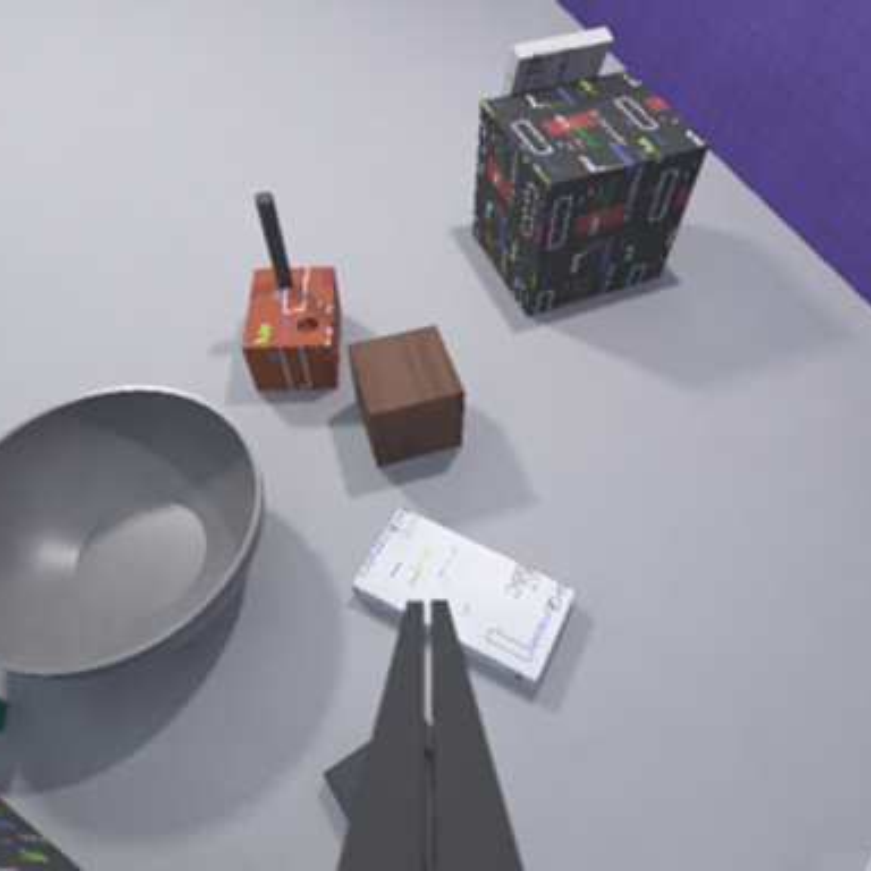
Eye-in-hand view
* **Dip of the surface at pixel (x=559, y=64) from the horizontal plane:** 75°
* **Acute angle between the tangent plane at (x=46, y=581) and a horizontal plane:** 32°
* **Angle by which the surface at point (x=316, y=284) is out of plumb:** 90°
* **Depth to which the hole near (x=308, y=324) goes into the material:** 7 millimetres
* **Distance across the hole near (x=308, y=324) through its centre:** 14 millimetres
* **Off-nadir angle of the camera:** 34°
